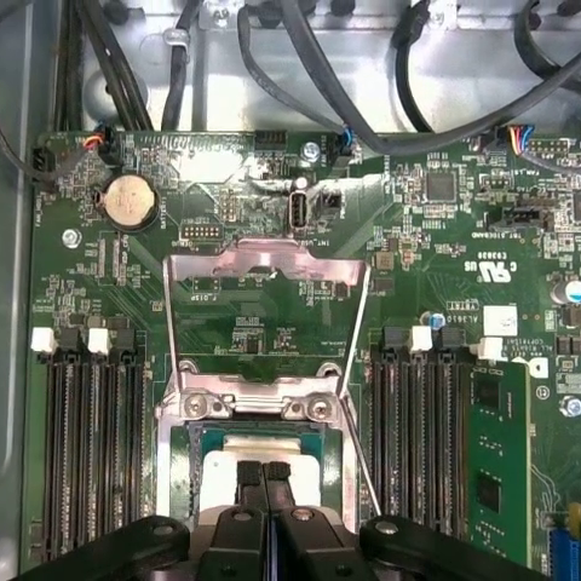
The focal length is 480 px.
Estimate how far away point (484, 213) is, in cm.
18.9
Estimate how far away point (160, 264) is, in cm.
18.5
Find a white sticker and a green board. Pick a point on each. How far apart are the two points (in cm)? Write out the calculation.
White sticker: pixel (500, 317), depth ≈ 18.5 cm
Green board: pixel (427, 218), depth ≈ 18.9 cm
Offset across the image ≈ 4.8 cm
Depth offset = 18.9 − 18.5 = 0.4 cm
Distance = √(offset across the image² + depth offset²) = √(4.8² + 0.4²) = 4.8 cm
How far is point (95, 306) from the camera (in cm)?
18.9
